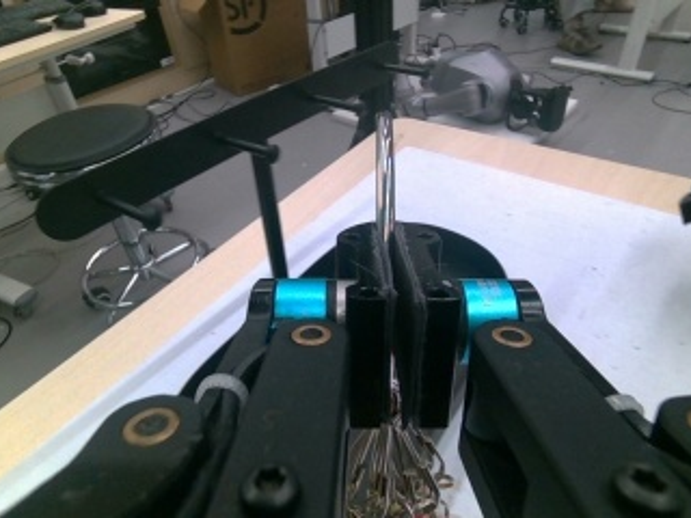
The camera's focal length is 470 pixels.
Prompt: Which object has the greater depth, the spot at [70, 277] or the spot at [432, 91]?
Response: the spot at [432, 91]

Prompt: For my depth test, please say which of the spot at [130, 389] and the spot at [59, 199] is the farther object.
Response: the spot at [130, 389]

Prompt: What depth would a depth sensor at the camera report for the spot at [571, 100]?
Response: approximately 2.05 m

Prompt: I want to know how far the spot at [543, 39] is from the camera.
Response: approximately 2.73 m

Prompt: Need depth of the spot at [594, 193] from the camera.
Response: approximately 0.50 m

